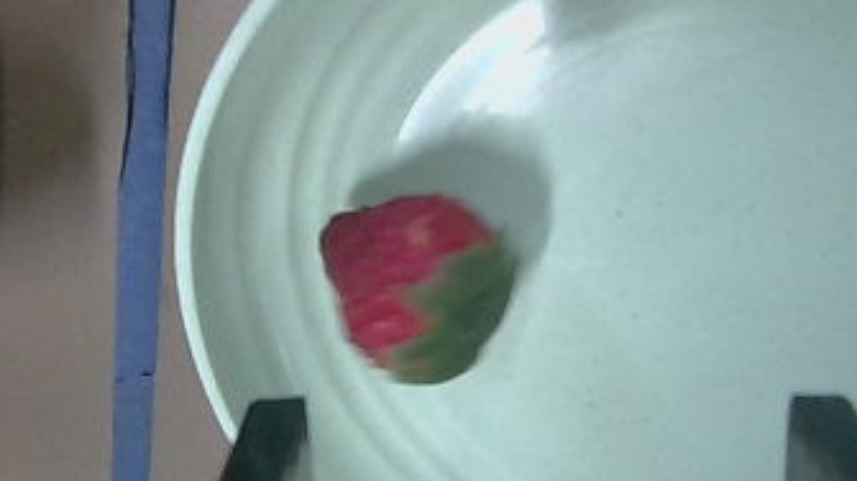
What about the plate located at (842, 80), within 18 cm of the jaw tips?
yes
